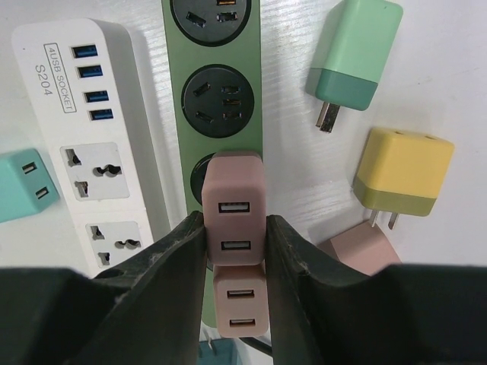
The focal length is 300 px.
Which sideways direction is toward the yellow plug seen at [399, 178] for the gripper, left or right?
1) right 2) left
1
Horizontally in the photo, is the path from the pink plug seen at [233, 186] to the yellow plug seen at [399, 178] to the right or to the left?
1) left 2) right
2
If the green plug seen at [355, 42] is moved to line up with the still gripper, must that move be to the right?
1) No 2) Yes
1
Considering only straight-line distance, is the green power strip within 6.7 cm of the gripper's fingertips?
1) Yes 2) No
2
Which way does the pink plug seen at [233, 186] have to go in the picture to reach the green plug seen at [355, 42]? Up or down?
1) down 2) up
2
